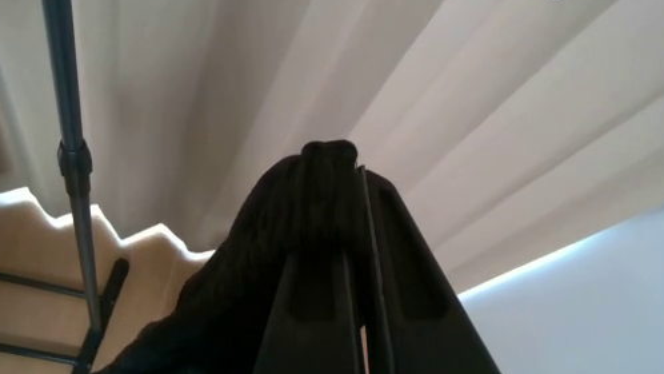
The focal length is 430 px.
When you look at this picture and think about how far things are from the camera, which would you say is nearer, the point at [59, 318] or the point at [10, 19]?
=> the point at [10, 19]
Say which is more distant from the camera: the point at [168, 155] or the point at [104, 269].
=> the point at [104, 269]
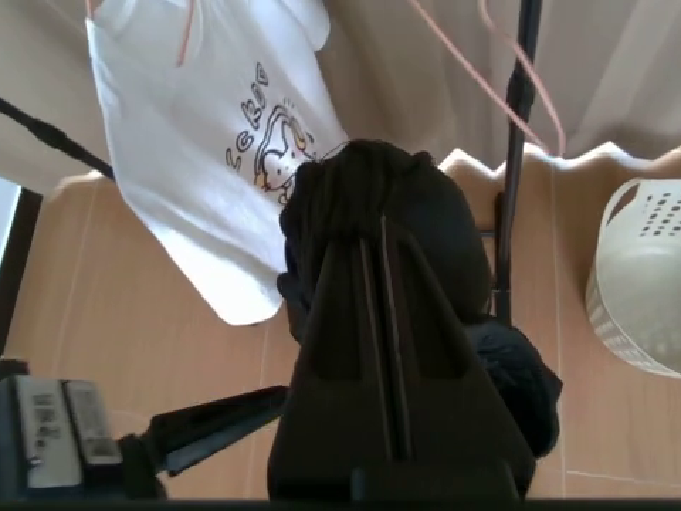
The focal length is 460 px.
When you look at this picture and think about how far things are from the camera, which would you say is nearer, the point at [641, 273] or the point at [105, 274]?
=> the point at [641, 273]
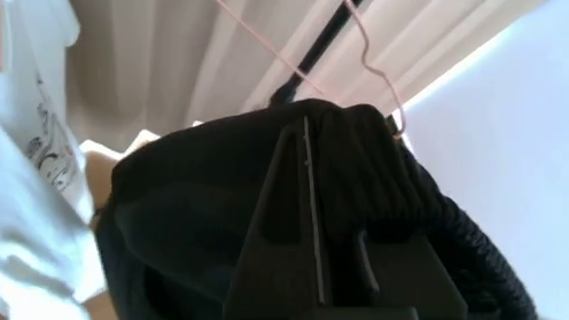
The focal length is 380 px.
When you look at this picture and think about how far things are from the camera, which would you say is nearer, the point at [568, 140] or the point at [85, 14]?
=> the point at [85, 14]
